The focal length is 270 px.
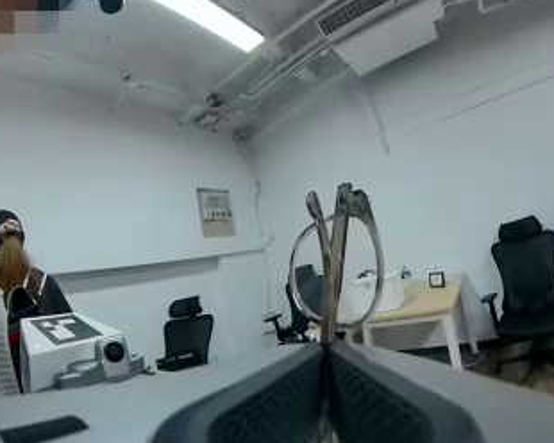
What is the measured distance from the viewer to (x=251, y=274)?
313.5 cm

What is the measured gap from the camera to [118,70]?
6.705 feet

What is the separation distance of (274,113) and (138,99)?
5.028 feet

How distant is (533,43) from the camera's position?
134.1 cm

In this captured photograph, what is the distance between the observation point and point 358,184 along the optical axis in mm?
2558

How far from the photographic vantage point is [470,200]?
185.0 cm

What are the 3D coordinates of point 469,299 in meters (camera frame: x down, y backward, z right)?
(0.696, -1.864, 1.609)

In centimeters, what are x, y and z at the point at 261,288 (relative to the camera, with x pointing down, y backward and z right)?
(80.1, -318.7, -19.3)

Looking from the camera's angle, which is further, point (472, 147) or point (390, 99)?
point (390, 99)

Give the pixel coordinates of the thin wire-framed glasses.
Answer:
(340, 243)

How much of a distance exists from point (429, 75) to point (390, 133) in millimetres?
674

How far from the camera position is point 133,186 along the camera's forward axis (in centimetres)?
234.6

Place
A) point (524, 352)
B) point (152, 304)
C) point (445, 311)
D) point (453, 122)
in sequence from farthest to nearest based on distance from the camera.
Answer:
1. point (152, 304)
2. point (453, 122)
3. point (524, 352)
4. point (445, 311)

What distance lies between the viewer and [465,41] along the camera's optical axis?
5.739 feet

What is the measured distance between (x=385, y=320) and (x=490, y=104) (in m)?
1.983

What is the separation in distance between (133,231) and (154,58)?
157.4cm

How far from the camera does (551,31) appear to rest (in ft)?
3.951
